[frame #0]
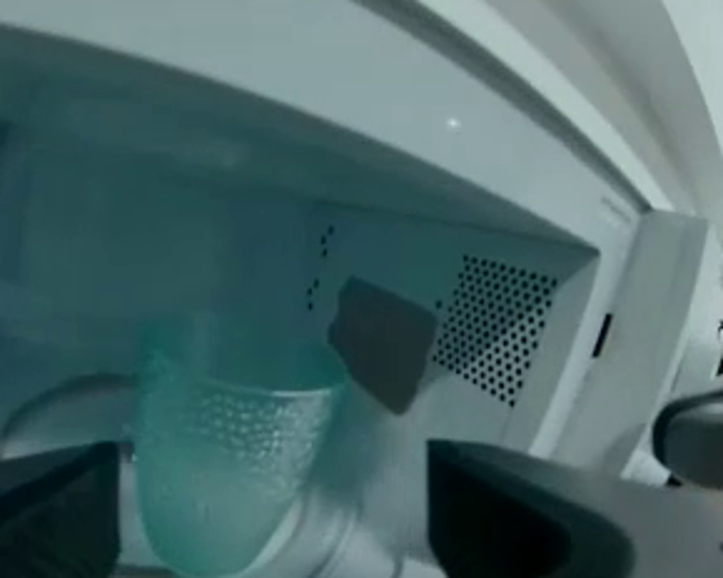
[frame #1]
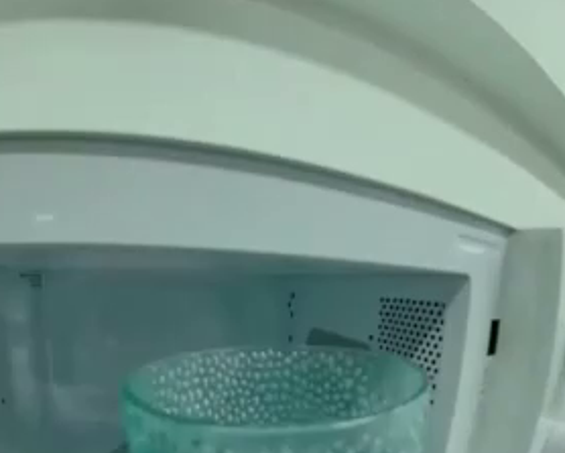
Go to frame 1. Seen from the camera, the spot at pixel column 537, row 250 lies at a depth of 15.6 centimetres.
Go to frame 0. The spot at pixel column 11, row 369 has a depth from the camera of 19.8 centimetres.
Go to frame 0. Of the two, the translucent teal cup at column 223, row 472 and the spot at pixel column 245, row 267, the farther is the spot at pixel column 245, row 267.
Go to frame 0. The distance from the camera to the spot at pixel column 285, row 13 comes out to 5.8 centimetres.
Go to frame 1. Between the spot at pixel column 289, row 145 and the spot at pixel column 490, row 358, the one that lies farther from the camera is the spot at pixel column 289, row 145.
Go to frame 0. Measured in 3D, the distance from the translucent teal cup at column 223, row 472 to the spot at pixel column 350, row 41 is 12.1 centimetres.
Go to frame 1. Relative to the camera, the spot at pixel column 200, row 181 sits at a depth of 10.0 centimetres.
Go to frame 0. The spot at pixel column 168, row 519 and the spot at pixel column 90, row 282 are 23.2 centimetres apart.
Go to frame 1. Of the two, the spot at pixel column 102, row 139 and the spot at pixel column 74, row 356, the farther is the spot at pixel column 74, row 356.
